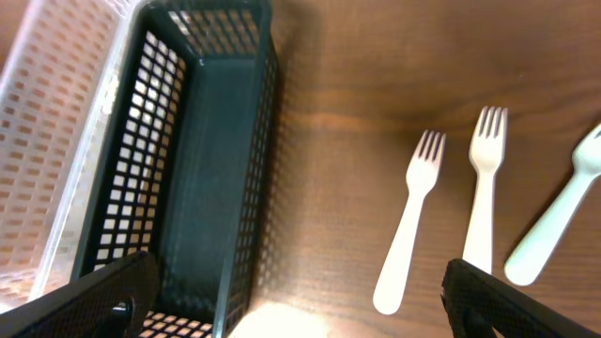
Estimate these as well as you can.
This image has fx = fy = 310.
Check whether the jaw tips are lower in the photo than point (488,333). No.
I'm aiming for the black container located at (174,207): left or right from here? Left.
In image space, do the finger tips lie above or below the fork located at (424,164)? Below.
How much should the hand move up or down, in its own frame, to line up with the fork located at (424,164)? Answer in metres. Down by 0.040 metres.
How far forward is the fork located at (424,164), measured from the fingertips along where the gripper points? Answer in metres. 0.178 metres.
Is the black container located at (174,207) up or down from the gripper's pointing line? Down.
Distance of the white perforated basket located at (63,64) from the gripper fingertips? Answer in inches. 14.8 inches.
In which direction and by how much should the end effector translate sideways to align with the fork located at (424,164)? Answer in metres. Right by 0.113 metres.
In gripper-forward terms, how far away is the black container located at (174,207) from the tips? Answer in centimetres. 19.5 centimetres.
